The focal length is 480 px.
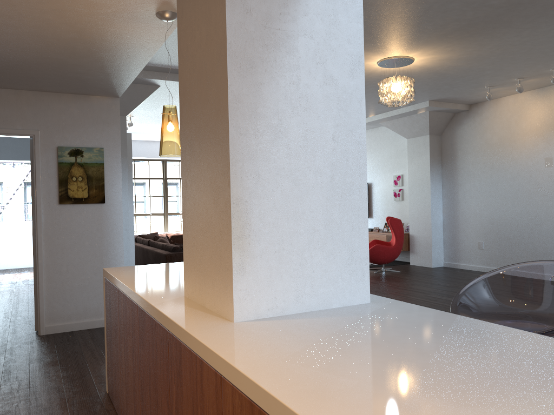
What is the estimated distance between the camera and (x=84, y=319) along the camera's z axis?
511cm

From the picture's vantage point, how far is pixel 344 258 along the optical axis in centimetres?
190

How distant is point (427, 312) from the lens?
1.76m

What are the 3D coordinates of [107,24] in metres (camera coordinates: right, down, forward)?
(-1.13, -1.22, 3.19)

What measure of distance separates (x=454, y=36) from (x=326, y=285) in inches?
163

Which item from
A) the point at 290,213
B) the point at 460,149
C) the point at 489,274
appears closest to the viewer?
the point at 290,213

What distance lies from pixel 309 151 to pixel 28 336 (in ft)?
14.1

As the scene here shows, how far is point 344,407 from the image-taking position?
0.96 m

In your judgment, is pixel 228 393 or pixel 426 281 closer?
pixel 228 393

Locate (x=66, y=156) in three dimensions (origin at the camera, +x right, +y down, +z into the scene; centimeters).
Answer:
(-220, -53, 501)

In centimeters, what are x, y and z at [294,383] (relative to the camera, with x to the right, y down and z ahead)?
(4, 40, 109)

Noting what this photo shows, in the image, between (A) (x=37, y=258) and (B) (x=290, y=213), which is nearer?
(B) (x=290, y=213)

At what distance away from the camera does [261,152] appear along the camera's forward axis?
1736 millimetres

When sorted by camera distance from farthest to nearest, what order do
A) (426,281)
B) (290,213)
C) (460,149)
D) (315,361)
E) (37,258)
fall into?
(460,149)
(426,281)
(37,258)
(290,213)
(315,361)

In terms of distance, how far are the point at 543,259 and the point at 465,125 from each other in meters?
2.73

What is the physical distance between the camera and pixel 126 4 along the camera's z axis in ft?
9.45

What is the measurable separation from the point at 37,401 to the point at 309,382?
283cm

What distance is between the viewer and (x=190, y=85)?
81.1 inches

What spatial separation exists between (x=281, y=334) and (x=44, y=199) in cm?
421

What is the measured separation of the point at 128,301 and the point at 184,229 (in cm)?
63

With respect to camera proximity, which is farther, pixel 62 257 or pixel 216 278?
pixel 62 257

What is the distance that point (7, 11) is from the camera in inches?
116

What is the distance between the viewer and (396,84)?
5813mm
